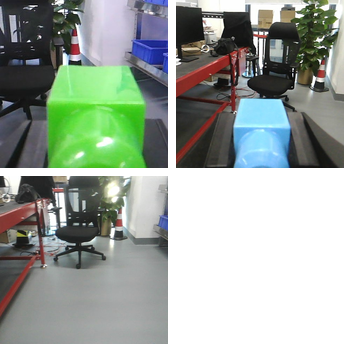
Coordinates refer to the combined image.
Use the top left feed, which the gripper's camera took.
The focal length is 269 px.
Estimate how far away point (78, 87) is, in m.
0.094
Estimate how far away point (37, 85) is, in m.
1.823
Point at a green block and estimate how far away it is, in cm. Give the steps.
Location: (95, 106)
Edges: (48, 133), (143, 133)
Apparent size = 143 - 48 = 95 px
True size ≈ 3.0 cm
Distance from the camera = focal length * true size / apparent size = 269 * 3.0 / 95 = 8.5 cm
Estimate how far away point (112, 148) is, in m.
0.074
